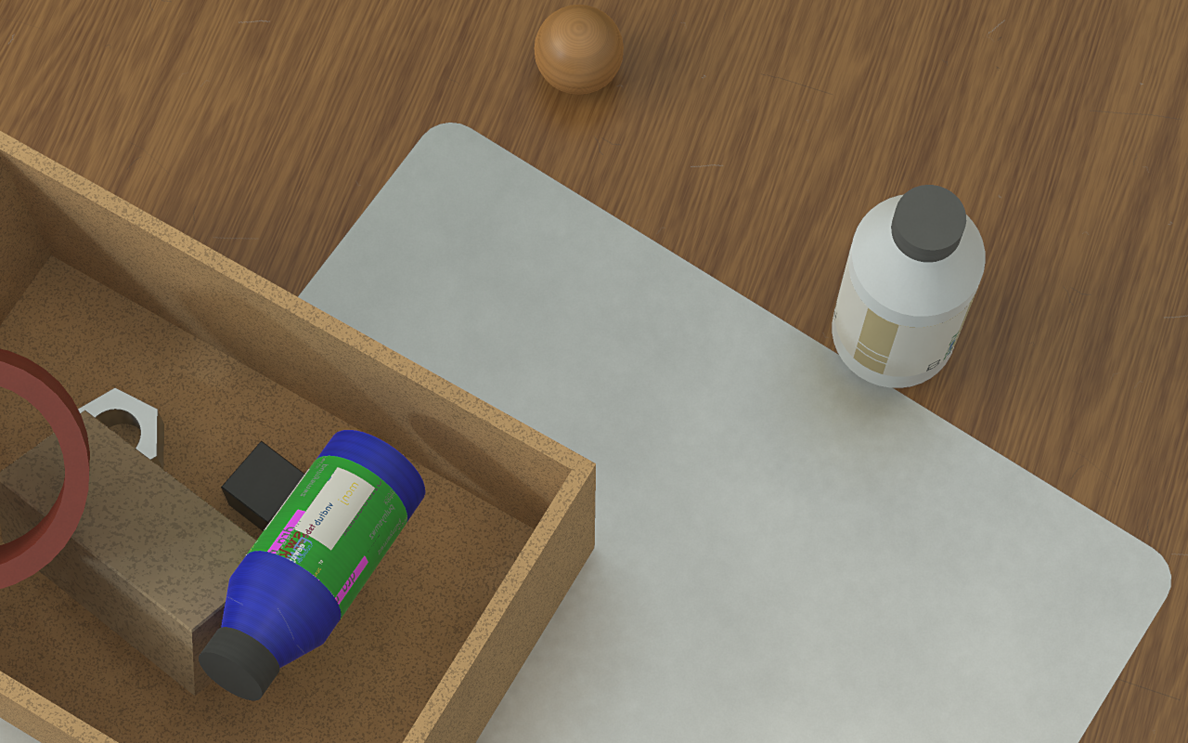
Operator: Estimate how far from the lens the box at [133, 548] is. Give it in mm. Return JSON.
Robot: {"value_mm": 1011}
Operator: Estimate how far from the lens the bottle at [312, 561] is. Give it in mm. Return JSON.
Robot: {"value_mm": 973}
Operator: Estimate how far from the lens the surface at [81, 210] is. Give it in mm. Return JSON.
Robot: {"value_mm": 1046}
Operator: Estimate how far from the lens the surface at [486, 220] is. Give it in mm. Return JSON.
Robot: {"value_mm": 1153}
